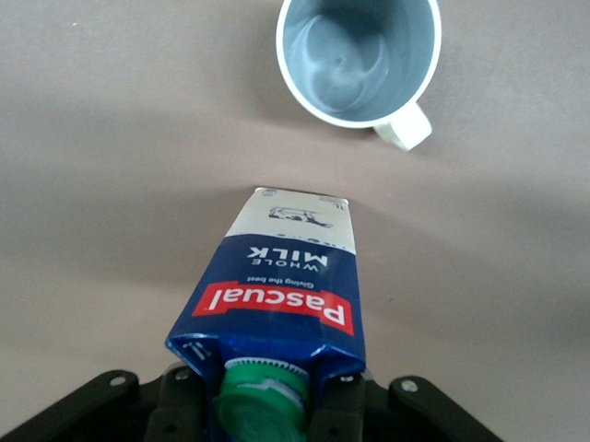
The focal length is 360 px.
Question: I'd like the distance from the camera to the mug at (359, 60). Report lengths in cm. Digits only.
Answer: 27

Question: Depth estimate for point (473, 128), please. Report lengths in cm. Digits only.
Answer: 28

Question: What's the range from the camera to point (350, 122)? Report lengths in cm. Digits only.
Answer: 19

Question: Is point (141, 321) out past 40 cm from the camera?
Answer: No

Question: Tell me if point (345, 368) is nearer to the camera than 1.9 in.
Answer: No

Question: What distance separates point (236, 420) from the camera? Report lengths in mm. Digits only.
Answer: 111

